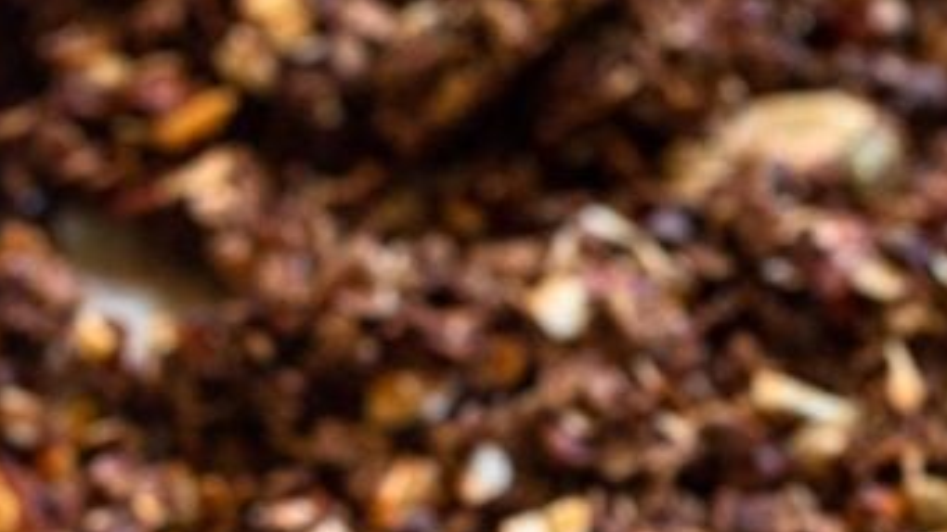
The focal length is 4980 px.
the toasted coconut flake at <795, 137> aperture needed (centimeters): 1
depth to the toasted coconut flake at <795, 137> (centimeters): 68
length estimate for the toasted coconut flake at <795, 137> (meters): 0.03
